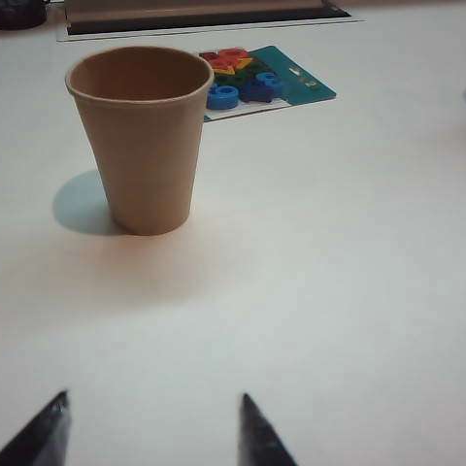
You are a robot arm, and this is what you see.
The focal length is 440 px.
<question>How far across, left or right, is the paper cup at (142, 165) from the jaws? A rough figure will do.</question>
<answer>left 2 centimeters</answer>
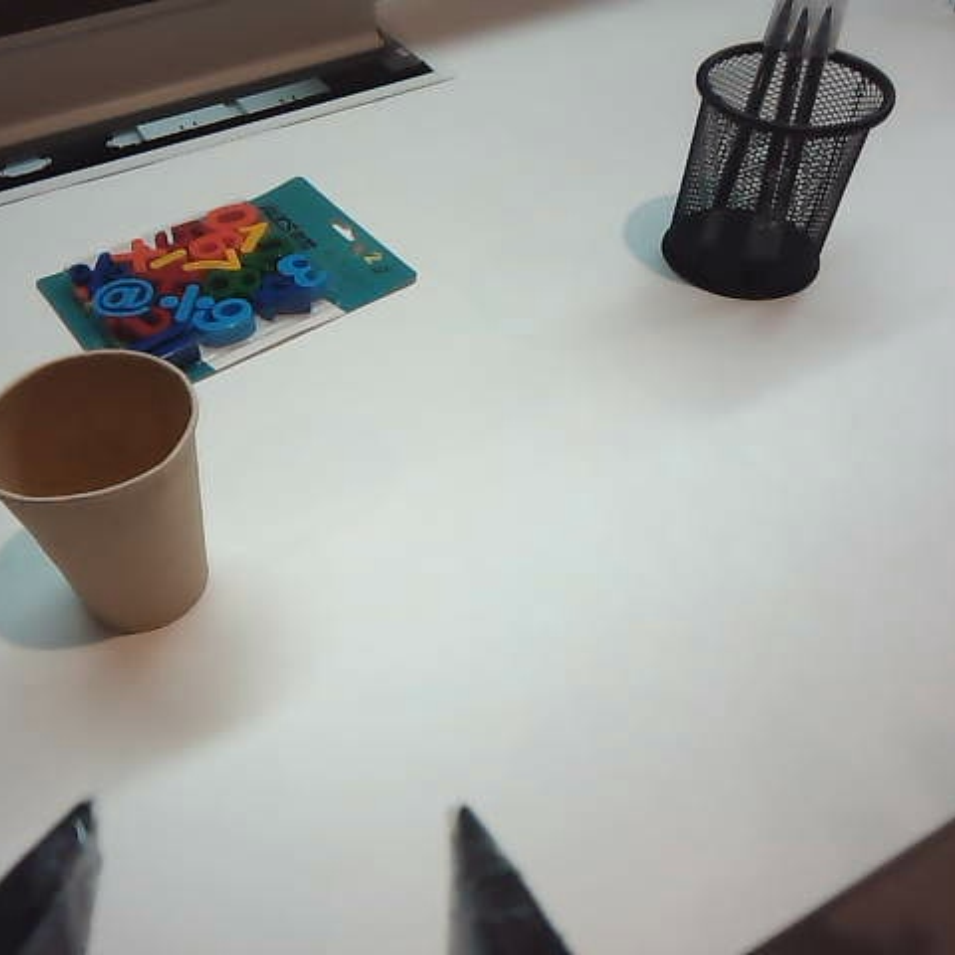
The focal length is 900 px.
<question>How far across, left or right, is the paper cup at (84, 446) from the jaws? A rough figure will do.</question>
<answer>left 10 centimeters</answer>
